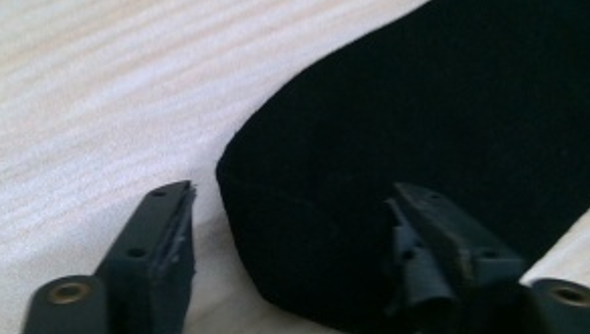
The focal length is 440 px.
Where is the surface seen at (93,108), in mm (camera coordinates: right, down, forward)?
(-56, -16, 119)

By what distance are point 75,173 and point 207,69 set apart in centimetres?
4.8

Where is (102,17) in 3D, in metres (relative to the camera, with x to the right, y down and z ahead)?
(-0.059, -0.045, 0.130)

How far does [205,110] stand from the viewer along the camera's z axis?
0.415 ft

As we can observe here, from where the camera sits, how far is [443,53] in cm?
14.6

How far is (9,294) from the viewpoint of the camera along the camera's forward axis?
0.097 m

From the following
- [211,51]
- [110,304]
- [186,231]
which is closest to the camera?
[110,304]

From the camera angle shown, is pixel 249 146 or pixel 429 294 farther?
pixel 249 146

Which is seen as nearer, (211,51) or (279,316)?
(279,316)

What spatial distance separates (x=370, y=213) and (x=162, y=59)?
76 millimetres

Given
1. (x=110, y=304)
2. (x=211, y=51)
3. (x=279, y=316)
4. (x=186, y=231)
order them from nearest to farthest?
(x=110, y=304) < (x=186, y=231) < (x=279, y=316) < (x=211, y=51)

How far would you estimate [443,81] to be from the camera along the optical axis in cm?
14.3

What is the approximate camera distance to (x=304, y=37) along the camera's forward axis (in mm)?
144

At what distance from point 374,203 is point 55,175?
0.269 ft

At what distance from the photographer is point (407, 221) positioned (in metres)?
0.091

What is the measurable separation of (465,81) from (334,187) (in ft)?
0.219

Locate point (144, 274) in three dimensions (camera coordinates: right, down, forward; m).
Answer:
(-0.023, 0.016, 0.065)

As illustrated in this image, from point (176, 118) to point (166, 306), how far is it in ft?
0.213

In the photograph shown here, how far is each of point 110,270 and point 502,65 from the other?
0.443 ft

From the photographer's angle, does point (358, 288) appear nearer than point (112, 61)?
Yes

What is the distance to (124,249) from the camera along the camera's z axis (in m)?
0.069

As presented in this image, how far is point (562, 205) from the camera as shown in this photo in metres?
0.137

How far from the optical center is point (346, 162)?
109 millimetres
